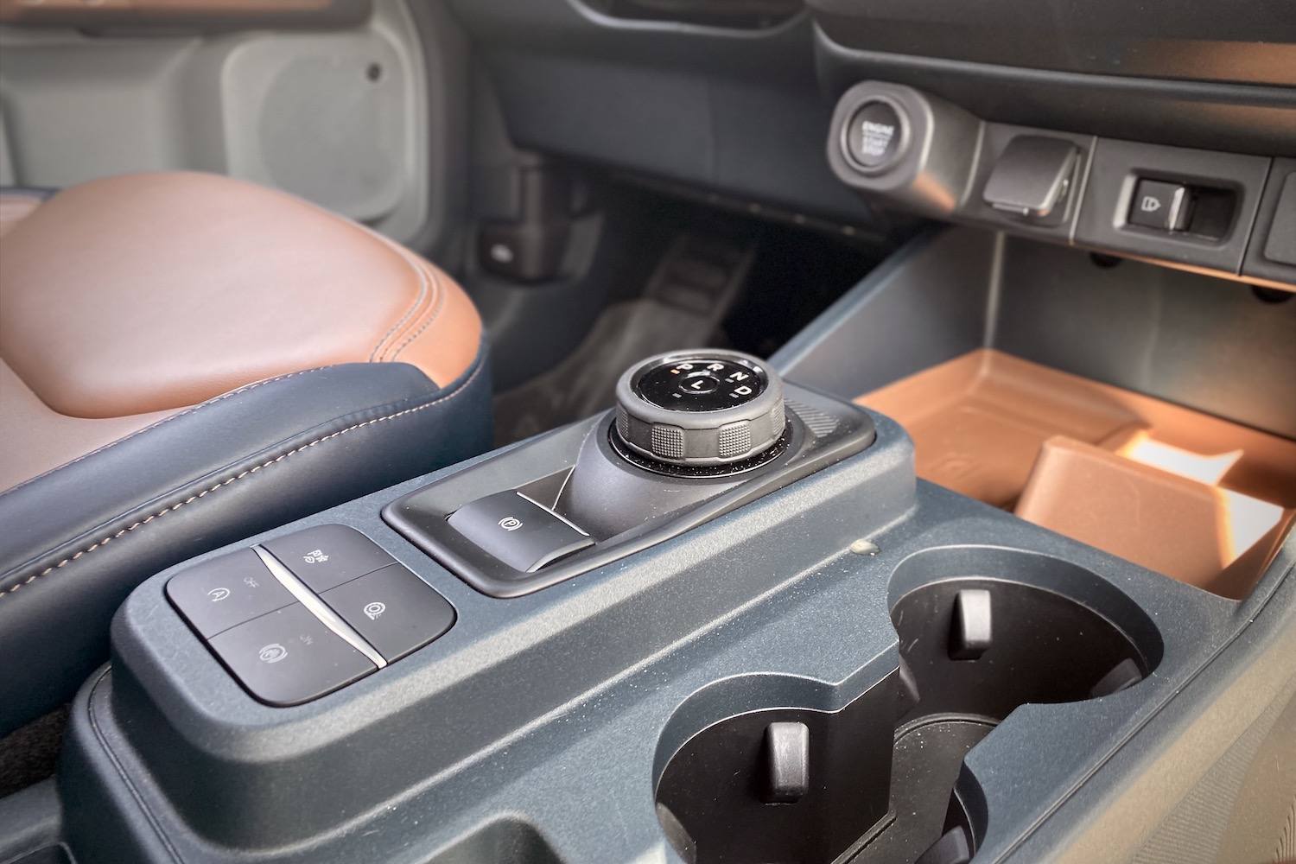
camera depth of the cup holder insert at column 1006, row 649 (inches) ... 21.3
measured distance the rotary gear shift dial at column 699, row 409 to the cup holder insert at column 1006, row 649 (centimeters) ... 14.7
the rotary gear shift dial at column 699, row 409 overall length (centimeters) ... 5.4
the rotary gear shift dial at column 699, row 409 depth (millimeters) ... 495
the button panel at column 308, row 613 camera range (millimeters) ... 436
